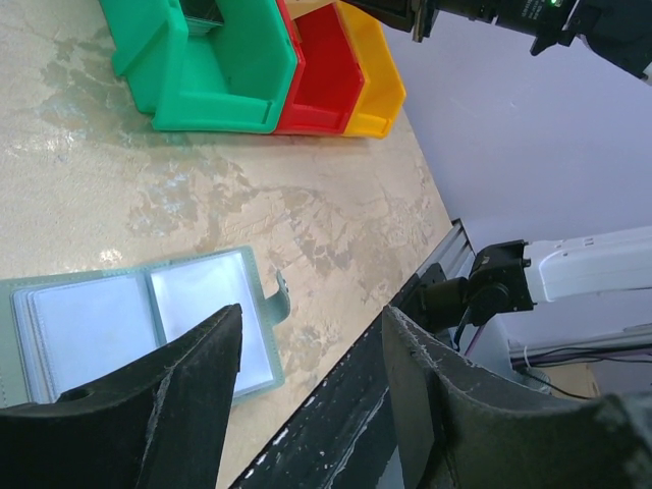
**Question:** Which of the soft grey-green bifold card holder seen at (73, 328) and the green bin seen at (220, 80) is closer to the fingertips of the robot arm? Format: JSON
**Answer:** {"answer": "soft grey-green bifold card holder"}

